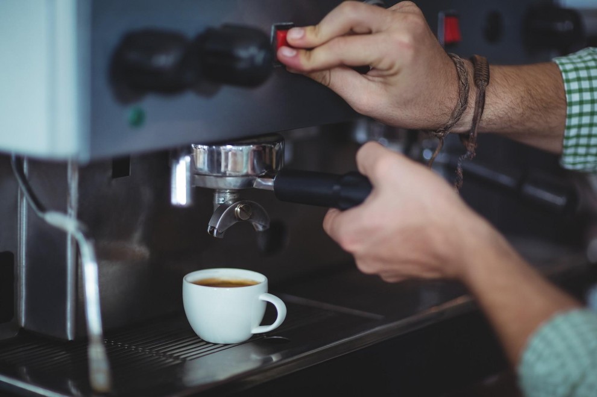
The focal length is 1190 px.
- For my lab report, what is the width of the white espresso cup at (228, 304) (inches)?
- Around 3.3 inches.
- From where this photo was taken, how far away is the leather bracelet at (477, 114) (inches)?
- Around 39.4 inches.
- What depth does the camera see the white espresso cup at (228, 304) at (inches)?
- Around 37.5 inches.
